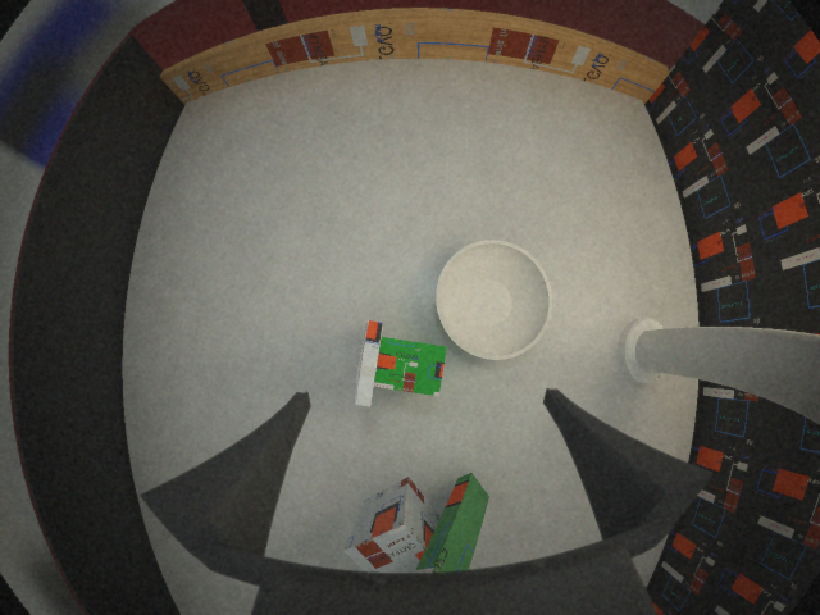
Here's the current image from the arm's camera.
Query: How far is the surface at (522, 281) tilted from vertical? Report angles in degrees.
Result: 52 degrees
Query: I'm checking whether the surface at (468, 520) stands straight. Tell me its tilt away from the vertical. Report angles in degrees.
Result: 23 degrees
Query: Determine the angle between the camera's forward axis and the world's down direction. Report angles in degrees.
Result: 8 degrees
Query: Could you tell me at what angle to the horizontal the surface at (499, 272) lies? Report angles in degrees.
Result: 34 degrees
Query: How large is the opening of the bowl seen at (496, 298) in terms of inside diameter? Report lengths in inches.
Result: 4.9 inches
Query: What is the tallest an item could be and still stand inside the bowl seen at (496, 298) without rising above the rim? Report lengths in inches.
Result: 1.3 inches
